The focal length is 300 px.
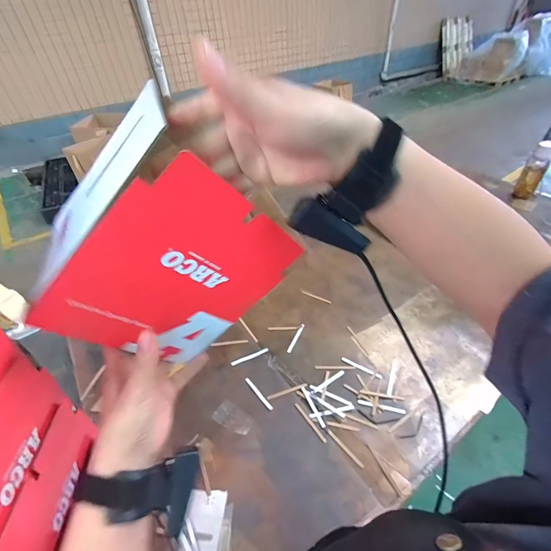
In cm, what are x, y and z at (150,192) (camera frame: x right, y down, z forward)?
(-9.1, -6.0, 21.8)

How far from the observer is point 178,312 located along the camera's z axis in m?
0.310

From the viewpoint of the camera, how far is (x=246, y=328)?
0.807m

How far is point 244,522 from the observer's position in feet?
1.661

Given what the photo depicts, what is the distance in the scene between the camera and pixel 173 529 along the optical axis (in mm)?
275

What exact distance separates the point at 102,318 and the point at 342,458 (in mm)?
515

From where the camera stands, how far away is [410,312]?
0.796 meters

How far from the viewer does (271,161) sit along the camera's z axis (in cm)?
24.2

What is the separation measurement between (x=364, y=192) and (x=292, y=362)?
0.571 m

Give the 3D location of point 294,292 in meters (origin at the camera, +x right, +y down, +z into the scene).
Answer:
(0.057, 0.049, 0.874)

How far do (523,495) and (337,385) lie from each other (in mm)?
466

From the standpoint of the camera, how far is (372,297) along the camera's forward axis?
0.868 m

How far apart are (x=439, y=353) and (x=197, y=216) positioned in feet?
2.252

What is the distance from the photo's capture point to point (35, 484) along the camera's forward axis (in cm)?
33.5

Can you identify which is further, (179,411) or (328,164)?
(179,411)

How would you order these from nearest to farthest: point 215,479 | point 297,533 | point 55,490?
point 55,490, point 297,533, point 215,479

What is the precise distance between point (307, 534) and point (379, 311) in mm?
535

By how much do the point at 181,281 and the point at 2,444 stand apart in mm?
227

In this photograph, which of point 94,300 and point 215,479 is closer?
point 94,300

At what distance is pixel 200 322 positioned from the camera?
13.03 inches

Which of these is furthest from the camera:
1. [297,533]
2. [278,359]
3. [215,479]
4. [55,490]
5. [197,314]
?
[278,359]

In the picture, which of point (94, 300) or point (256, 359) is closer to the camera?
point (94, 300)

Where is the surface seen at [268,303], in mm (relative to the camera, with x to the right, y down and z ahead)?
(-20, 80, 847)
